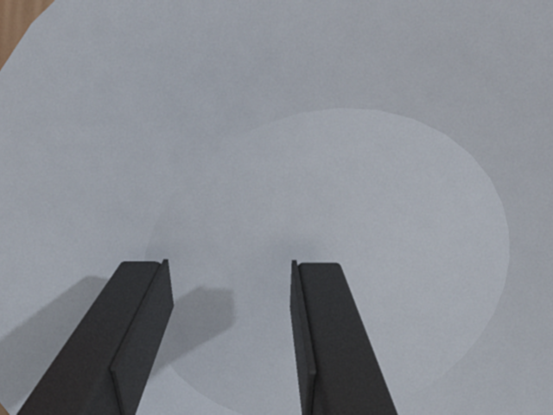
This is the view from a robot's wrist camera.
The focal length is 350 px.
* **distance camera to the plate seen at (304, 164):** 11.7 centimeters
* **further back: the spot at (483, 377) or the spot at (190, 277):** the spot at (483, 377)
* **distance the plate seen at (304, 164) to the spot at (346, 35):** 4.0 centimeters
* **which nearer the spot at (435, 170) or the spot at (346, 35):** the spot at (346, 35)
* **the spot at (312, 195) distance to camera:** 12.2 centimeters
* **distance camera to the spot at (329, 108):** 11.1 centimeters
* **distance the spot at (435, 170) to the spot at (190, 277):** 9.5 centimeters
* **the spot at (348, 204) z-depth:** 12.5 centimeters
